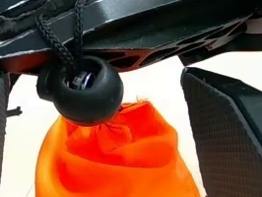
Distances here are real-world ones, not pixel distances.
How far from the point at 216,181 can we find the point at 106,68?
0.114 feet

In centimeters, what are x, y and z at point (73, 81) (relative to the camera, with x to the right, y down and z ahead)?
(-1.3, -0.4, 8.7)

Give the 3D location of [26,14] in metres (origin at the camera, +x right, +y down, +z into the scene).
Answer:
(-0.025, -0.020, 0.090)

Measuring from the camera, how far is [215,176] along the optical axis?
0.093 meters

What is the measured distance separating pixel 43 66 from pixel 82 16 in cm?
1.5

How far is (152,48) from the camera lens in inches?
3.87

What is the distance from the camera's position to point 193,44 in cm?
11.9

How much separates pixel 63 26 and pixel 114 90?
1.9 cm

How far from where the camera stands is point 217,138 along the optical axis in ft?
0.299

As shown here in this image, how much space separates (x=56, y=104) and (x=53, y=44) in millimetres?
14

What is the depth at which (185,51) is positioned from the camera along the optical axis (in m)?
0.133

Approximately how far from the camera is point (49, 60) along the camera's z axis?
0.294 feet

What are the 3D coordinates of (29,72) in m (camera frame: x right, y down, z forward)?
(-0.024, -0.006, 0.092)

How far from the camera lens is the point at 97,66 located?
0.290ft

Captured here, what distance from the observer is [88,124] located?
0.285ft

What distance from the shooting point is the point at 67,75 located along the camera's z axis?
0.286ft
